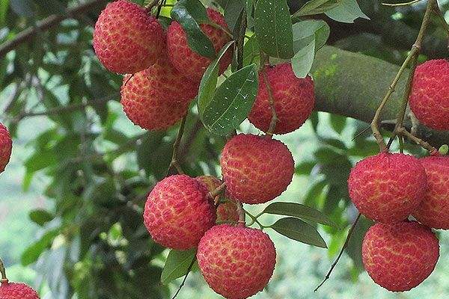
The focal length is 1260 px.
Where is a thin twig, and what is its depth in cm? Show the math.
Pixel: (340, 252)
Edge pixels: (316, 291), (359, 213)
Apparent size = sqrt((359 - 316)^2 + (291 - 213)^2) = 89 px
Real size ≈ 4.3 cm
Depth = focal length * real size / apparent size = 1260 * 4.3 / 89 = 60.9 cm
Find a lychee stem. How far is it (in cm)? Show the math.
Pixel: (269, 96)
Edge pixels: (261, 51), (272, 134)
Apparent size = sqrt((272 - 261)^2 + (134 - 51)^2) = 84 px
Real size ≈ 3.7 cm
Depth = focal length * real size / apparent size = 1260 * 3.7 / 84 = 55.5 cm
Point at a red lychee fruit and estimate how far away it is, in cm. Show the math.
Pixel: (387, 186)
Edge pixels: (349, 193), (426, 179)
Apparent size = sqrt((426 - 349)^2 + (193 - 179)^2) = 78 px
Real size ≈ 3.3 cm
Depth = focal length * real size / apparent size = 1260 * 3.3 / 78 = 53.3 cm
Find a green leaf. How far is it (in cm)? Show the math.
Pixel: (210, 80)
Edge pixels: (200, 114), (231, 40)
Apparent size = sqrt((231 - 200)^2 + (114 - 40)^2) = 80 px
Real size ≈ 3.4 cm
Depth = focal length * real size / apparent size = 1260 * 3.4 / 80 = 53.5 cm
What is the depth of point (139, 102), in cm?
59.3
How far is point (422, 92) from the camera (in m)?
0.564
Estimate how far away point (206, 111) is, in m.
0.541
